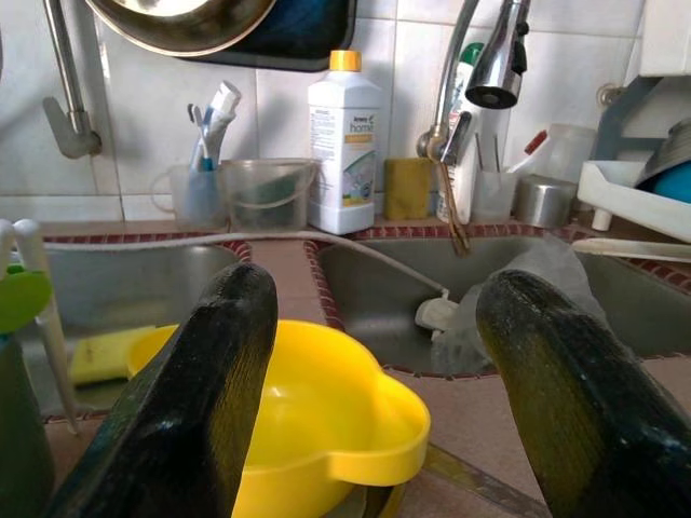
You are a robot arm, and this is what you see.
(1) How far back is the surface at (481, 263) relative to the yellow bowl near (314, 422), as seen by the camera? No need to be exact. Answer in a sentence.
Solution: The depth of the surface at (481, 263) minus the depth of the yellow bowl near (314, 422) comes out to 43cm.
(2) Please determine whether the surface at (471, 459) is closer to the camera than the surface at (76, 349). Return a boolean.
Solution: True
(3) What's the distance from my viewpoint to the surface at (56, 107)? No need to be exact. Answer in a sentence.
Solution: The distance between the lens and the surface at (56, 107) is 49cm.
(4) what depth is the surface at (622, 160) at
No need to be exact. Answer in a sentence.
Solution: Measured from the camera, the surface at (622, 160) is 66cm away.
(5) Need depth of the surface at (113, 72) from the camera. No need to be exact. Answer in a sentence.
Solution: The surface at (113, 72) sits 55cm from the camera.
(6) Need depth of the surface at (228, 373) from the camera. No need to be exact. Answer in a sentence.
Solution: Measured from the camera, the surface at (228, 373) is 6cm away.
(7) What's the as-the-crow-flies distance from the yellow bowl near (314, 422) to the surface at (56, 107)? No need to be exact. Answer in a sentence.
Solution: Measured in 3D, the distance from the yellow bowl near (314, 422) to the surface at (56, 107) is 48cm.
